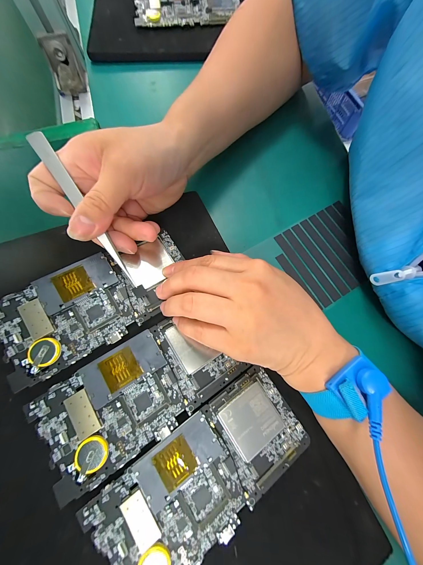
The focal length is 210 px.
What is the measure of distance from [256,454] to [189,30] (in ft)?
1.668

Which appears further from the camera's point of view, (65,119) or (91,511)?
(65,119)

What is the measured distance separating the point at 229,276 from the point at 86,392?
0.134 metres

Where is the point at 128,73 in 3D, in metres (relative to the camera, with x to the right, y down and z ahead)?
(-0.116, -0.293, 0.288)

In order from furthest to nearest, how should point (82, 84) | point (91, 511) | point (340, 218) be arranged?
point (82, 84) → point (340, 218) → point (91, 511)

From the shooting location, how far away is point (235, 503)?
0.145 metres

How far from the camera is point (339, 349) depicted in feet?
0.483

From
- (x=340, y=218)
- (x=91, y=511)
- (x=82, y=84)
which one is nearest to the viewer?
(x=91, y=511)

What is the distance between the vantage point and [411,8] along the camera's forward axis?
0.137 meters

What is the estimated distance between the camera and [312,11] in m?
0.191

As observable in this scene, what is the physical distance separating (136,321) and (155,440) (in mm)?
88

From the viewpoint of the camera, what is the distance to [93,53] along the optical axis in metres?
0.275

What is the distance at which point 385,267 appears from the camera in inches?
7.04

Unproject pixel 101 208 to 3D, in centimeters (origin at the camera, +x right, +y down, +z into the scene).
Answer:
(-7.8, -5.2, 14.5)

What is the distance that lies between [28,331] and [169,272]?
11.4 centimetres

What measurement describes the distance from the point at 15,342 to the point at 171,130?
20.0 cm

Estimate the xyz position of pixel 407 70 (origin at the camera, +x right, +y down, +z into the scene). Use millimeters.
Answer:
(140, -151, 147)

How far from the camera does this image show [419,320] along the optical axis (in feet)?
0.555

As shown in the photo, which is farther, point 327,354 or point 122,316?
point 122,316

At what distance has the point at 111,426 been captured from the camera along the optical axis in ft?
0.482

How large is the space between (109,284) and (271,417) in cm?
17.4

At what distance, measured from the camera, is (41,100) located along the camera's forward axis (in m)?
1.223

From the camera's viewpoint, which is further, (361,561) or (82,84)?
(82,84)
